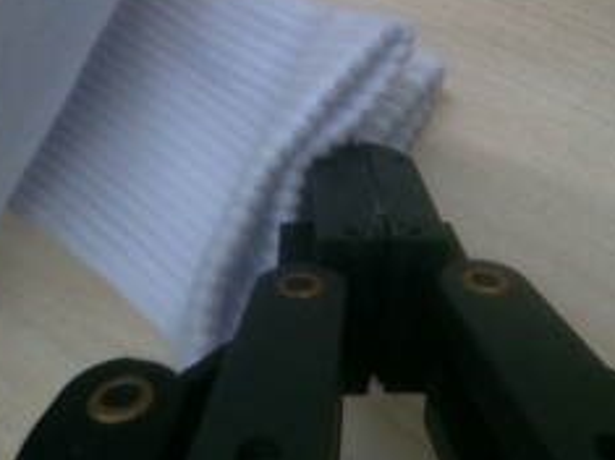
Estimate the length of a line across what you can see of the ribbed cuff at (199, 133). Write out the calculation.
Actual size ~ 7.3 cm
Edge pixels: (84, 257), (320, 5)
Apparent size = sqrt((320 - 84)**2 + (257 - 5)**2) = 345 px
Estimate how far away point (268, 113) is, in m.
0.10
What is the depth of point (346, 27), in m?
0.10
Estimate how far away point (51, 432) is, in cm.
5.1
